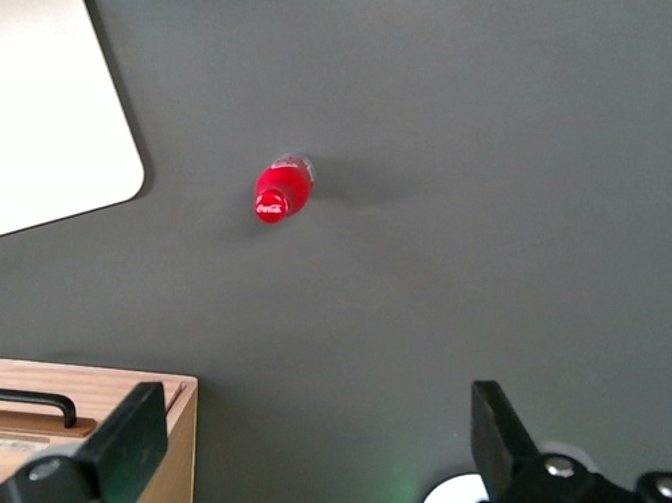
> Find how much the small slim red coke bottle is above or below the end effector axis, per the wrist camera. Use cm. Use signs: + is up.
4
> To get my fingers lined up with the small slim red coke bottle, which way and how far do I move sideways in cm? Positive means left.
5
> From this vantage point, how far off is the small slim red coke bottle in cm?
49
